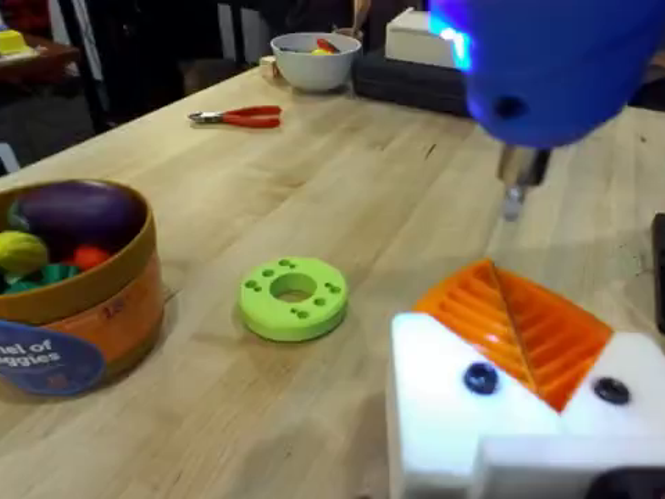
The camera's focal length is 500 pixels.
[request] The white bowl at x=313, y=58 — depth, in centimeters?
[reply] 80.0 centimeters
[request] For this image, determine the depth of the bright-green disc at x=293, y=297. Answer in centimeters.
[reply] 42.7 centimeters
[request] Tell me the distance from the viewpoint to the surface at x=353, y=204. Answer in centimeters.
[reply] 56.2 centimeters
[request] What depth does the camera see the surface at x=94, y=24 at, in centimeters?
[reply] 253.6 centimeters
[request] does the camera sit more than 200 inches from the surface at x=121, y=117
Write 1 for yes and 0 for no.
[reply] 0
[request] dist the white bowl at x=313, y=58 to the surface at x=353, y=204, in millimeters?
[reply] 349 millimeters
